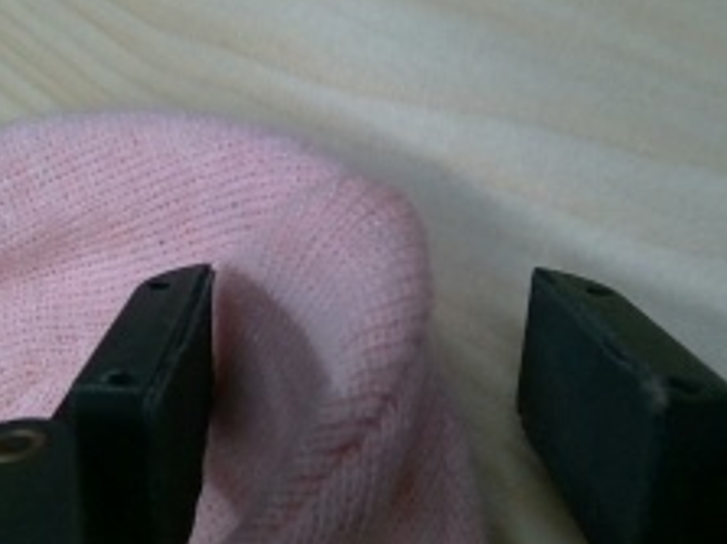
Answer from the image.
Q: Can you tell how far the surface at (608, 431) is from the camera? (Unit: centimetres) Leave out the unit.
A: 7.7
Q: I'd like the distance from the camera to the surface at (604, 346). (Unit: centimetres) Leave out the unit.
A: 7.7
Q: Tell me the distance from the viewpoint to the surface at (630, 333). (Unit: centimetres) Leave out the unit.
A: 7.9
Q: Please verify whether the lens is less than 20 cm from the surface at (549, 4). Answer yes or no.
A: Yes
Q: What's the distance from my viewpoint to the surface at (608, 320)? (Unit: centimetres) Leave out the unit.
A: 8.2
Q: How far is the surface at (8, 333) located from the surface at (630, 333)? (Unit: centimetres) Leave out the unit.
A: 8.6
